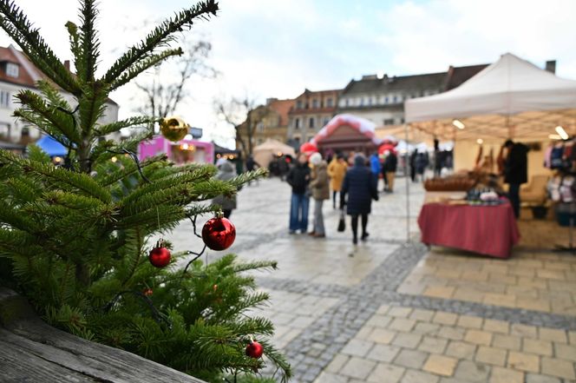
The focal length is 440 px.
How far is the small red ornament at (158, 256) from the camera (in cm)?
123.4
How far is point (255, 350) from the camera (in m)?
1.292
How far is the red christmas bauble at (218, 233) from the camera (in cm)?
117.7
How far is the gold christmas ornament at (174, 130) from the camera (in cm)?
158.3
